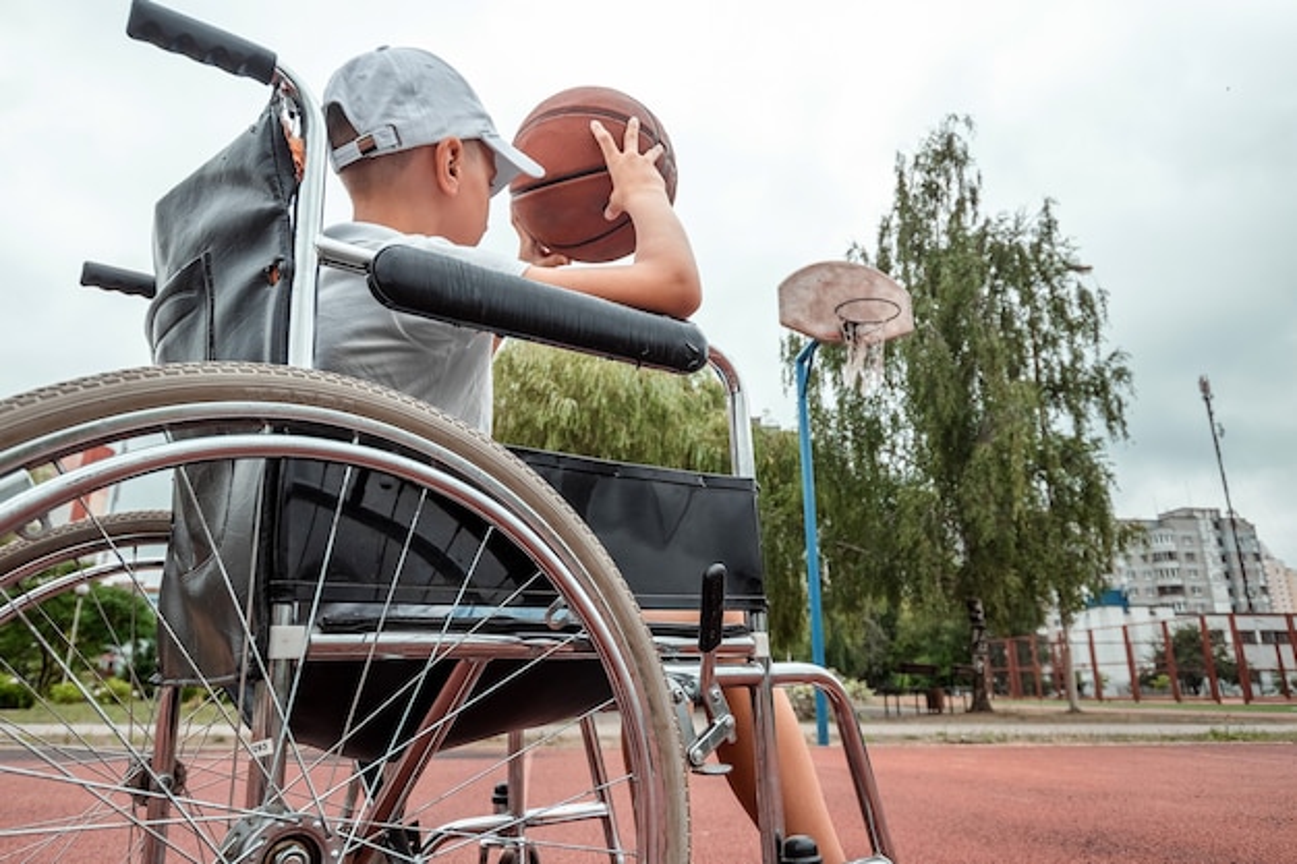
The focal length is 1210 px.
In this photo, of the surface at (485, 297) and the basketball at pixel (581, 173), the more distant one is the basketball at pixel (581, 173).
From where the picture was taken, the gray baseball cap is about 4.9 feet away.
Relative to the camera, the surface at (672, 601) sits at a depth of 4.7 feet.
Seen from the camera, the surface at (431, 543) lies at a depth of 4.5 feet.
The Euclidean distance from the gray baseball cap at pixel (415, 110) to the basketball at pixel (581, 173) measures 0.8 feet.
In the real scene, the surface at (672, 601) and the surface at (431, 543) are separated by 1.0 feet, point to point.
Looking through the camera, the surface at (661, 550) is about 4.8 feet away.
